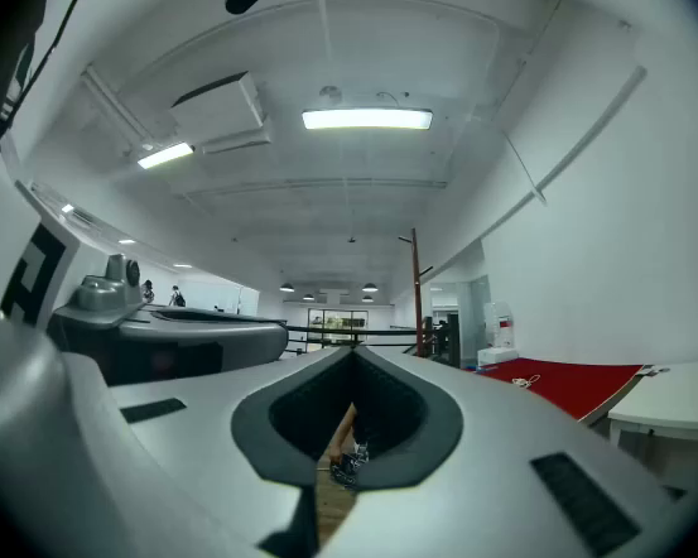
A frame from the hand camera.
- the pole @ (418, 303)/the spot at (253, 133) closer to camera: pole @ (418, 303)
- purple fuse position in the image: No purple fuse visible
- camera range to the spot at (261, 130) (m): 1.42
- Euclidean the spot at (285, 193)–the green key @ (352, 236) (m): Not in frame
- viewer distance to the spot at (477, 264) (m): 4.44
